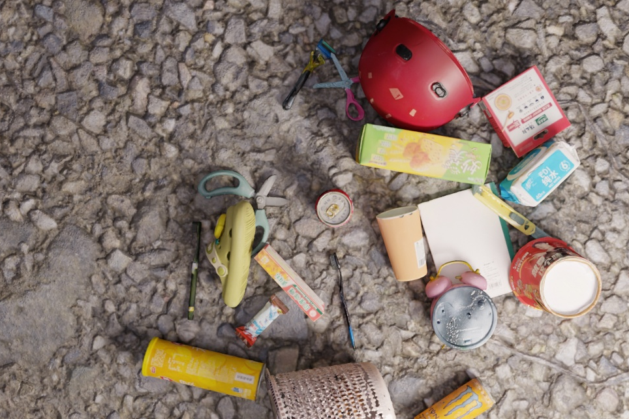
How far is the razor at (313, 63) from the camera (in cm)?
108.8
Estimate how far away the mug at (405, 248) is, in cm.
108.1
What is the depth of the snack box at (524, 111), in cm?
108.1
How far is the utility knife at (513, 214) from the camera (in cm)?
110.2
